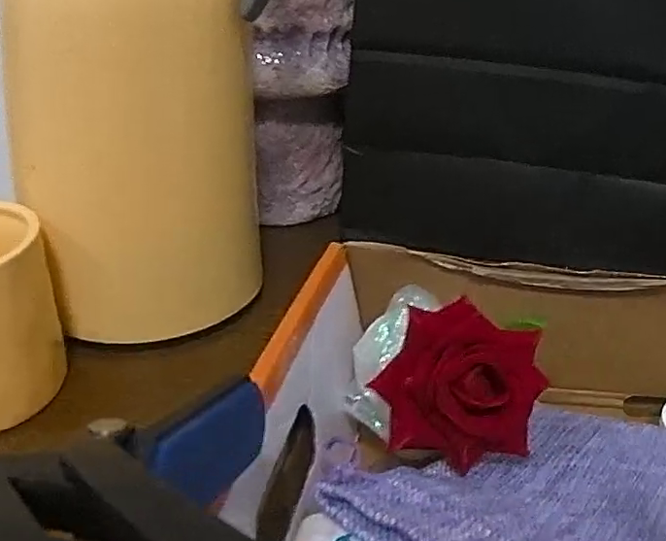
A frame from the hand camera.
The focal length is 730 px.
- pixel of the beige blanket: Not in view.
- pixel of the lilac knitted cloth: 529,494
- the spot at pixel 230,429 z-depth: 0.130 metres.
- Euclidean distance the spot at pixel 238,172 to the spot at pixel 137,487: 0.302 metres.
